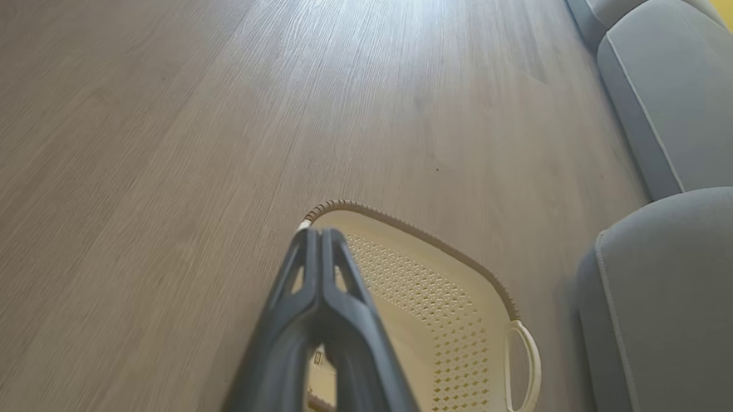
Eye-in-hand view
What's the distance between the spot at pixel x=475, y=182 and the basket near x=468, y=303? Give it in m. Just the number.
0.379
Distance of the spot at pixel x=277, y=189 from camera < 1 meter? Answer yes or no.
yes
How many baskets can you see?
One
Which of the spot at pixel x=454, y=53 or the basket near x=468, y=303 is the shorter distance from the camera?
basket near x=468, y=303
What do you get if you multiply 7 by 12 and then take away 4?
80
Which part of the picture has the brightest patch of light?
The top, where light reflects off the floor
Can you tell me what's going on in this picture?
A dark gripper points down over a cream-coloured basket with holes in it on a wood-look floor, with grey upholstered furniture along the right side.
Of the two, the spot at pixel x=252, y=108 and the spot at pixel x=548, y=92, which one is farther back?
spot at pixel x=548, y=92
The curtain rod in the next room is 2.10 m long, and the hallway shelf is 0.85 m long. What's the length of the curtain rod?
2.10 m
